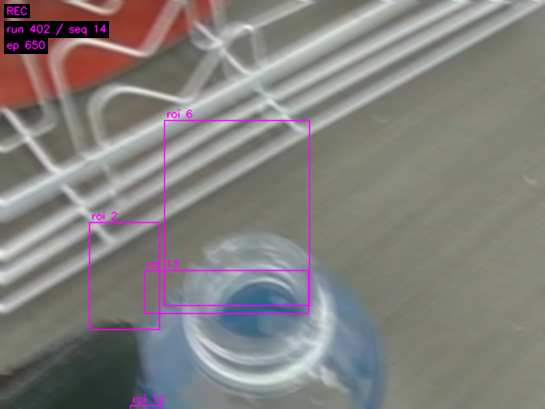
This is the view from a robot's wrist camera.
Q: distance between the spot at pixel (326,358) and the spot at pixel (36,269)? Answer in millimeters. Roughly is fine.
Roughly 221 millimeters
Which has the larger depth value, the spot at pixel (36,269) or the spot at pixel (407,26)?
The spot at pixel (407,26)
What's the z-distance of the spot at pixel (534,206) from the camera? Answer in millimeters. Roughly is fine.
Roughly 414 millimeters
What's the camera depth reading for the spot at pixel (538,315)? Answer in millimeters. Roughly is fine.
Roughly 380 millimeters
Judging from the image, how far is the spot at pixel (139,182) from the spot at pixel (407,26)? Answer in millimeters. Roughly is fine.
Roughly 183 millimeters
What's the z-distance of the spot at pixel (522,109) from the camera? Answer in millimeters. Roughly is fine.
Roughly 448 millimeters
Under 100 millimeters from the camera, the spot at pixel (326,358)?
No
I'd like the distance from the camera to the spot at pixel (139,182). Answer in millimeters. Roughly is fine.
Roughly 405 millimeters
